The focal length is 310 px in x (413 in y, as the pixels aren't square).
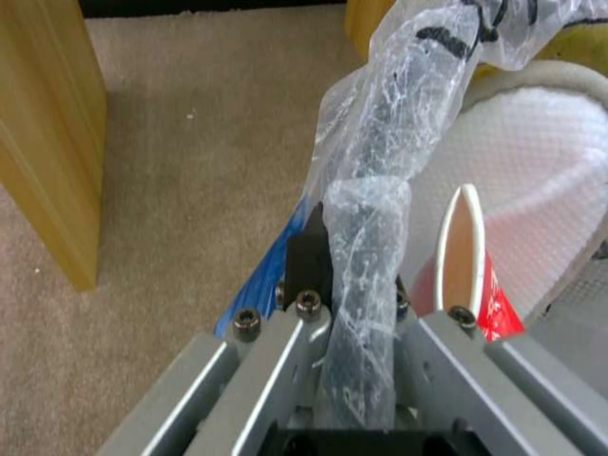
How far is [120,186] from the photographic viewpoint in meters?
0.536

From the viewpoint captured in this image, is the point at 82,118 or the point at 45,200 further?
the point at 82,118

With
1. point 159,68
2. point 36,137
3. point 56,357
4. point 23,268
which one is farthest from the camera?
point 159,68

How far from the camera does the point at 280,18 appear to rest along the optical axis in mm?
906

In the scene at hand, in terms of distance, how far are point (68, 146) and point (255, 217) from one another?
0.274 meters

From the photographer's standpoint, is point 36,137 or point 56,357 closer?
point 36,137

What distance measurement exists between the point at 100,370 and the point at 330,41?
78.2 centimetres

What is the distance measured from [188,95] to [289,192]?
12.13 inches

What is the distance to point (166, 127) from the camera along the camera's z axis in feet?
2.041

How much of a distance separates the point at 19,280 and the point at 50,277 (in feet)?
0.137

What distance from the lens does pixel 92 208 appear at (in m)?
0.478

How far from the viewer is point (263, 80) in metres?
0.738

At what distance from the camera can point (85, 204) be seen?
0.452 meters

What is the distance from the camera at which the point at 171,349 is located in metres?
0.406

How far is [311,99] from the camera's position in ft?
2.351

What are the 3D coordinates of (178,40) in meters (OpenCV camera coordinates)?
(-0.319, -0.353, 0.789)

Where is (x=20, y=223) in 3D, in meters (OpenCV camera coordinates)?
(-0.446, -0.002, 0.485)
